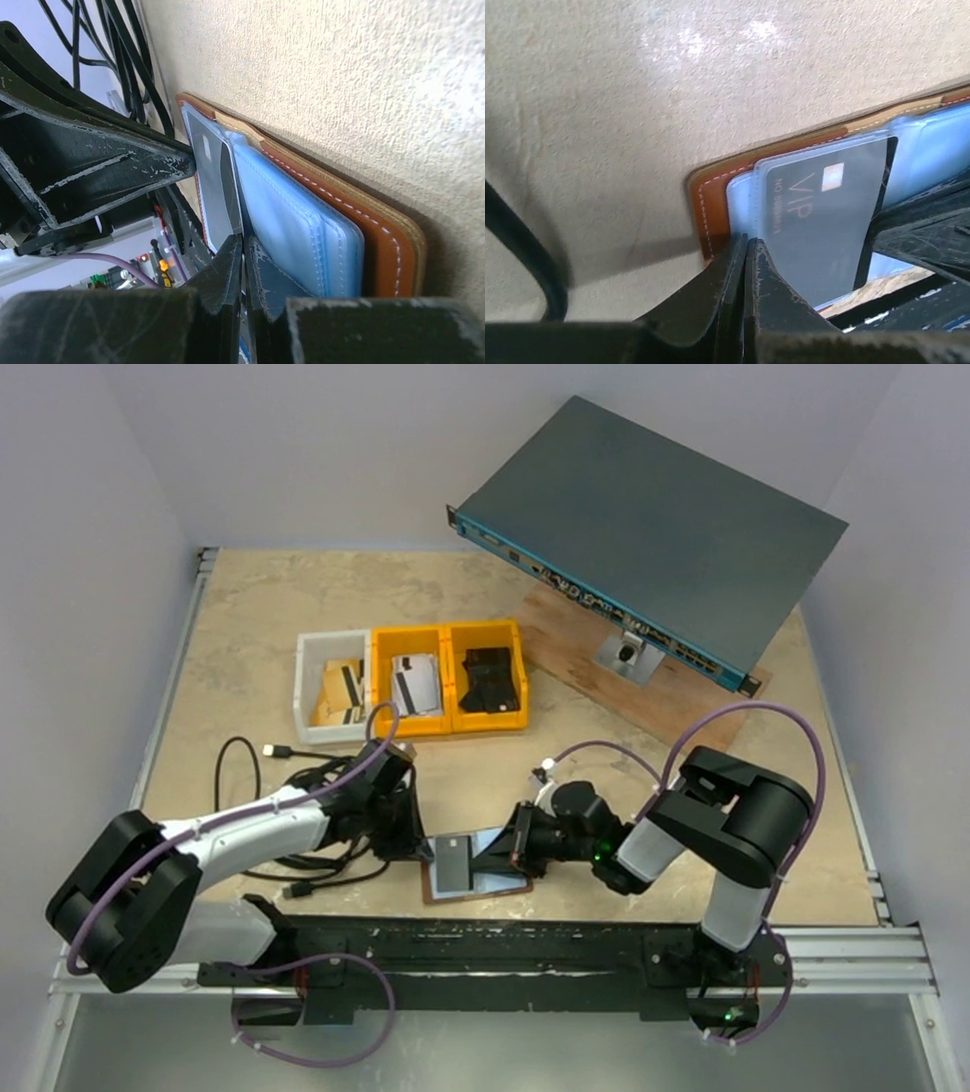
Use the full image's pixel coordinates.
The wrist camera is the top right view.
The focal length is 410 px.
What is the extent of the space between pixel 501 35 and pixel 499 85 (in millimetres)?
11

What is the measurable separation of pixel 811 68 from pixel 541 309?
11.4 cm

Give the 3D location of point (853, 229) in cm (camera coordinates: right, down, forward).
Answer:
(5.4, 2.0, 17.0)

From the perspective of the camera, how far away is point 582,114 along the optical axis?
0.345 feet

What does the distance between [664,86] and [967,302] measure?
0.292 meters

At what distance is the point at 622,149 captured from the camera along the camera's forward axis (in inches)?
4.53

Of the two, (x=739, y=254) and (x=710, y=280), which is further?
(x=739, y=254)

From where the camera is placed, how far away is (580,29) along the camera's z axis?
9.4 cm

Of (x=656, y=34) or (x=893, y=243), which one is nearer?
(x=656, y=34)

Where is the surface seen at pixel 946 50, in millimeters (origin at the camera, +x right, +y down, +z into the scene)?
(80, -48, 141)

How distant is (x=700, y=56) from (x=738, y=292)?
60 mm

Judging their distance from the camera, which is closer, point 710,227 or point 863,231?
point 710,227

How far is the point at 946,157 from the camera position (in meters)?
0.164

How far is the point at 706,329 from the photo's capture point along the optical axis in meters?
0.068

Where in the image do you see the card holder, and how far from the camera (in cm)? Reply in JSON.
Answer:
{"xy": [706, 203], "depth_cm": 13.4}

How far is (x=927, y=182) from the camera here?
16.9cm

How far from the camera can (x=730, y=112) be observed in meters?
0.122

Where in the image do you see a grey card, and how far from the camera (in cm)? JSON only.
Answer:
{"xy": [817, 213], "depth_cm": 15.6}

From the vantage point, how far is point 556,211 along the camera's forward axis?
0.119m
